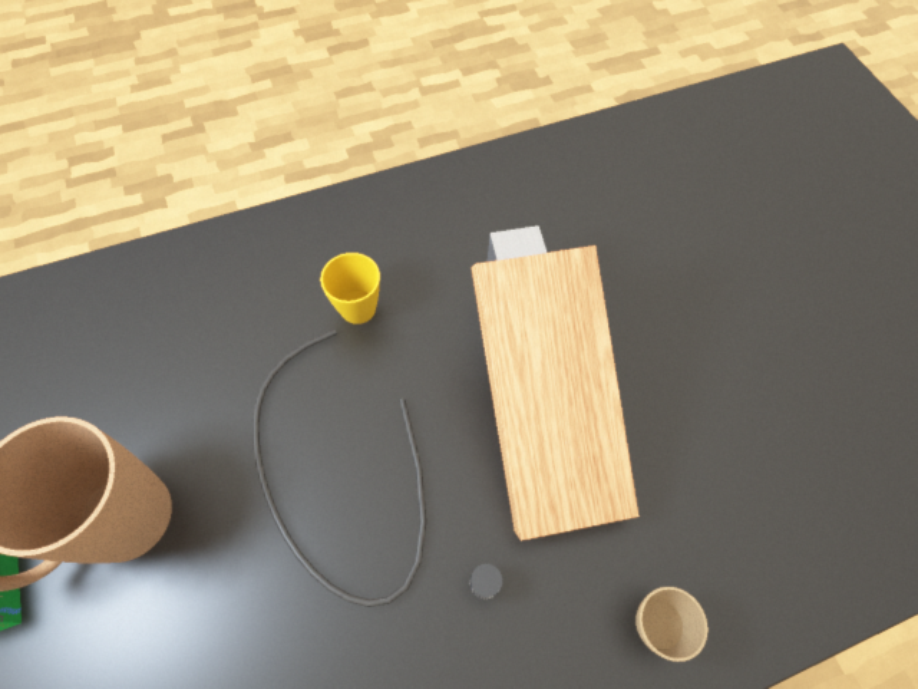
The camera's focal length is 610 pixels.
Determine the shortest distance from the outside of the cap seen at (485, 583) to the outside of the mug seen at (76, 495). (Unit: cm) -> 24.9 centimetres
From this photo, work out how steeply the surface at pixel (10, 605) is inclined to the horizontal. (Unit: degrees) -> 90°
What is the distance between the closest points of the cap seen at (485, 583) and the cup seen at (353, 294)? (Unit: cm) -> 24.2 centimetres
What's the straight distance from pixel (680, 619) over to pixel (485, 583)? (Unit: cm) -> 15.6 centimetres
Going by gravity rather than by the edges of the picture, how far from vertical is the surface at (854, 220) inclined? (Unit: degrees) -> 90°
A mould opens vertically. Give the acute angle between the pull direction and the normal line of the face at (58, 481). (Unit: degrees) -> 85°
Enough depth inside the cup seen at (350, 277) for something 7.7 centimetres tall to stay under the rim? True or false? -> false
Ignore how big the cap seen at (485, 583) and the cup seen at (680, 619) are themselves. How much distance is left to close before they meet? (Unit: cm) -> 10.3 centimetres
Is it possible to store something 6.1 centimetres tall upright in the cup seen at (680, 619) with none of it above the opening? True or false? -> false
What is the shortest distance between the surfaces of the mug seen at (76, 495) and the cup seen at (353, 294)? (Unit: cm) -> 19.8 centimetres
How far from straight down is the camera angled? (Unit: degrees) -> 26°
